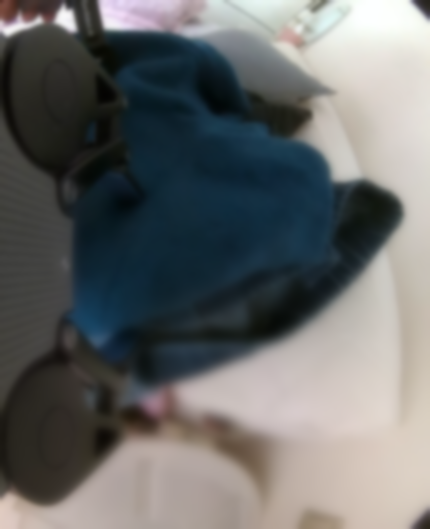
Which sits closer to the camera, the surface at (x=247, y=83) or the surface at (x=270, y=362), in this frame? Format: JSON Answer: {"answer": "surface at (x=270, y=362)"}
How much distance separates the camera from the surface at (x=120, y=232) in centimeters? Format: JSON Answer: {"answer_cm": 12.9}
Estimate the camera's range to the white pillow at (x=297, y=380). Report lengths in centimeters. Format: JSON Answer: {"answer_cm": 23.9}
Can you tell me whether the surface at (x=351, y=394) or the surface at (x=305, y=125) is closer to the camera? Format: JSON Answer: {"answer": "surface at (x=351, y=394)"}
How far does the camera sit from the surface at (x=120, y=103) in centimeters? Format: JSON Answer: {"answer_cm": 7.8}
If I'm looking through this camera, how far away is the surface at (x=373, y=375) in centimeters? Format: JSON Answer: {"answer_cm": 20.1}
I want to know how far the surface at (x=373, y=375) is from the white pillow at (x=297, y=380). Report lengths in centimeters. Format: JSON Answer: {"answer_cm": 9.1}
